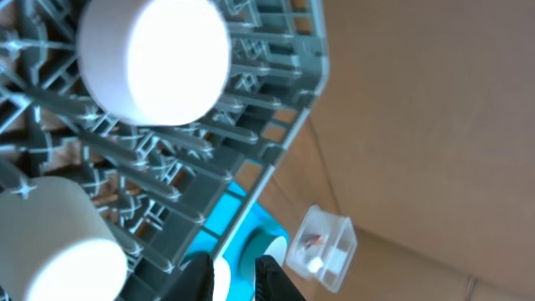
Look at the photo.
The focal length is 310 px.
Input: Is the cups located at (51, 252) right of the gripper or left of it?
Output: Left.
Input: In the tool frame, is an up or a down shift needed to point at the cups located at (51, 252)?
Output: Down.
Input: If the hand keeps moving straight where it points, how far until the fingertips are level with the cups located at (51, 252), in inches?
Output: Roughly 2.3 in.
